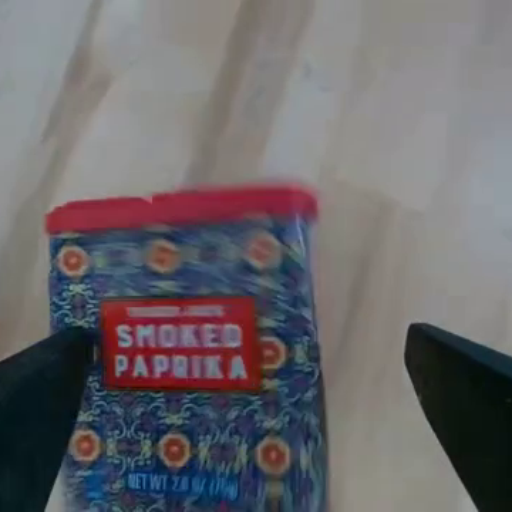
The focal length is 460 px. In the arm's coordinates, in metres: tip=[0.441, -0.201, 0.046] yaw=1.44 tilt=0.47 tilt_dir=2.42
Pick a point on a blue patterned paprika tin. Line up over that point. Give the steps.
Blue patterned paprika tin: at (185, 354)
Going straight down, the gripper lands at: (244, 341)
Error right in the picture ≈ -0.014 m
Error up in the picture ≈ -0.003 m
Picture right, in the arm's axes = (cos(yaw), sin(yaw)) = (cos(1.44), sin(1.44)) = (0.130, 0.991)
Picture up, in the arm's axes = (-sin(yaw), cos(yaw)) = (-0.991, 0.130)
Move = error right · picture right + error up · picture up = -0.014 · (0.130, 0.991) + (-0.003) · (-0.991, 0.130) = (0.001, -0.014) m
Goal = tip + move = (0.441, -0.201) + (0.001, -0.014) = (0.442, -0.215) m
Distance to move = √(0.001² + (-0.014)²) = 0.014 m
Lined up before moving (within 0.02 m)? 0.014 < 0.02, so yes
